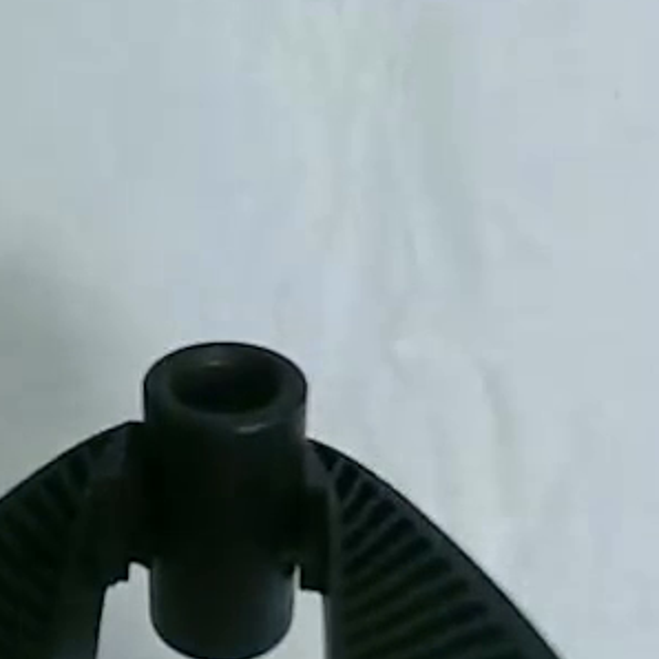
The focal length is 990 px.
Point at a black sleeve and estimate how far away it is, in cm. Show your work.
Location: (226, 542)
Opposite edges: (151, 503), (328, 503)
Apparent span = 328 − 151 = 177 px
Real span ≈ 2.2 cm
Distance from the camera = focal length × real span ÷ apparent span = 990 × 2.2 ÷ 177 = 12.3 cm
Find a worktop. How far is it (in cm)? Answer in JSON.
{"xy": [522, 122], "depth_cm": 18.2}
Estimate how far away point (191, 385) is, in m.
0.13
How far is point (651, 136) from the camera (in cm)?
18.1
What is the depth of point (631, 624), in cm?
17.6
